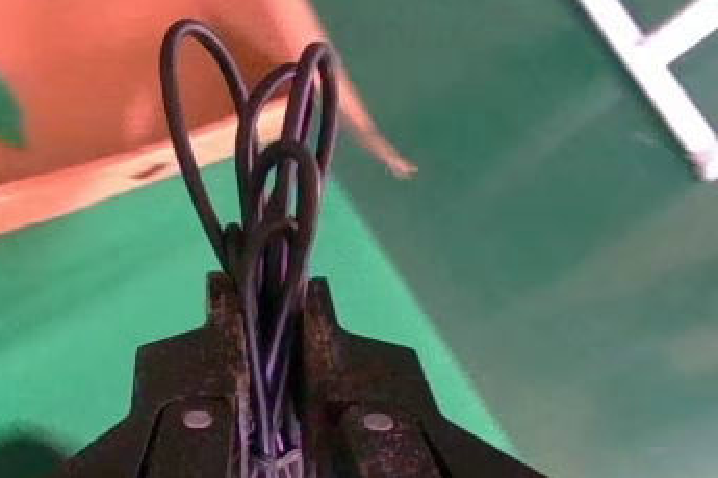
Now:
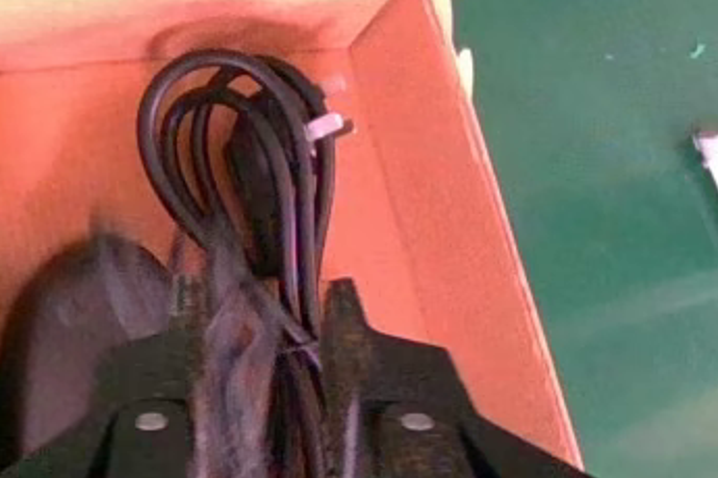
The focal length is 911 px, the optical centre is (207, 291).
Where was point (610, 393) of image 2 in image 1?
[516, 190]
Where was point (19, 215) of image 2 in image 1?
out of view
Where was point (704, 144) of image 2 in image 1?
out of view
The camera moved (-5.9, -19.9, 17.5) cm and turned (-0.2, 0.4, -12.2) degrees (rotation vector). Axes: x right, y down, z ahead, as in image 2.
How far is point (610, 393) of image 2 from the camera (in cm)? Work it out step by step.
Match in image 1: (516, 190)
Lens distortion: small
Corrected for the turn = (516, 190) rotated by (0.2, -0.4, 12.2) degrees = (524, 254)
Shift in y = 254 - 393 = -139 px
Pixels from centre = 254 - 291 = -37 px
Depth = (focal length * move down - pixels from centre * move ahead) / shift = (911 * (-19.9) - (-37) * 17.5) / (-139) = (-18128.9 - (-647.5)) / (-139) = -17481.4 / (-139) = 125.8 cm
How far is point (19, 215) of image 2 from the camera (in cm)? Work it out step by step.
Match in image 1: out of view, so can't triangulate
Depth by eye ≈ 29.4 cm
